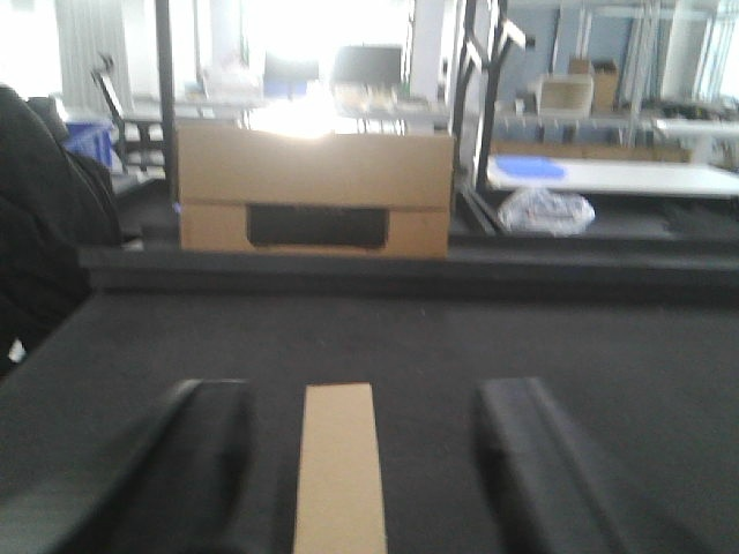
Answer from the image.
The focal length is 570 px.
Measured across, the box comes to 0.197 metres.
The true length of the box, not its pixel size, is 0.456 metres.
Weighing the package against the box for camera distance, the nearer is the package.
